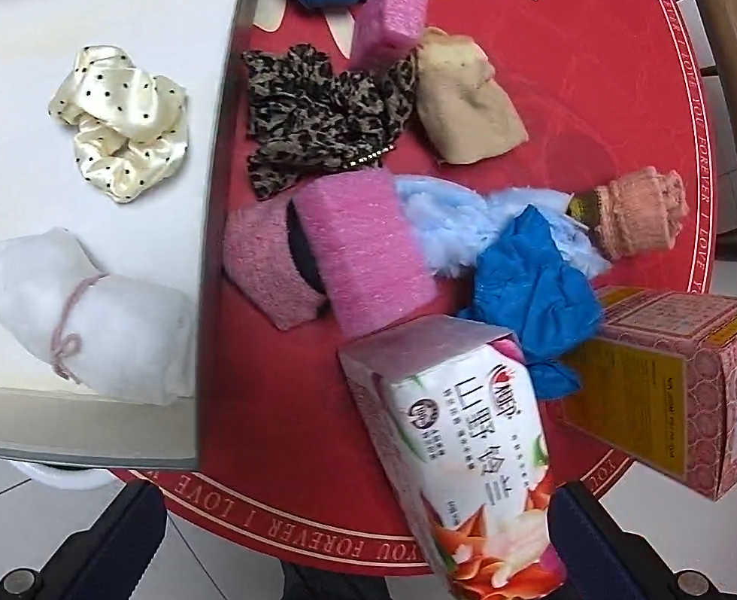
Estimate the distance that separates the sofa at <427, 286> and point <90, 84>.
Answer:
sofa not visible
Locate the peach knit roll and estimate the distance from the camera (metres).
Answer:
<645, 209>, 0.248 m
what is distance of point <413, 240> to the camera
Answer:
0.216 m
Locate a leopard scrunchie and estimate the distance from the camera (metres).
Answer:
<322, 115>, 0.234 m
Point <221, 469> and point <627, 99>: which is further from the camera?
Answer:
point <627, 99>
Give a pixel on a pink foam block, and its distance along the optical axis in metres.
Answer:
<367, 251>, 0.198 m
